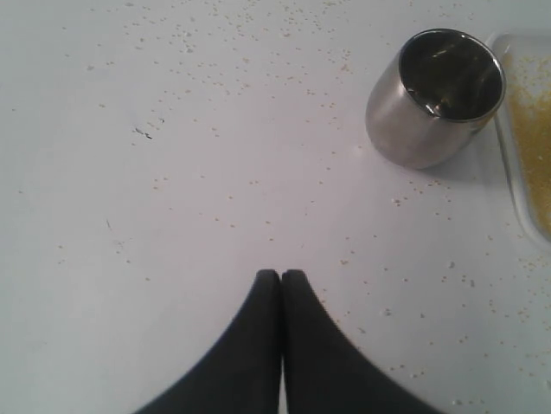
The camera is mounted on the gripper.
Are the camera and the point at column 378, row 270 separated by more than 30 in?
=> no
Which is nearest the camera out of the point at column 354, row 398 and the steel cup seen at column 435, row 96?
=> point at column 354, row 398
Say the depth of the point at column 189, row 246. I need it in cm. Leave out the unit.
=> 27.5
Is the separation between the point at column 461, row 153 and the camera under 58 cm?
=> yes
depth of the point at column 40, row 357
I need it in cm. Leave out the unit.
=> 24.6
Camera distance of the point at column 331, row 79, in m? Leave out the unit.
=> 0.330
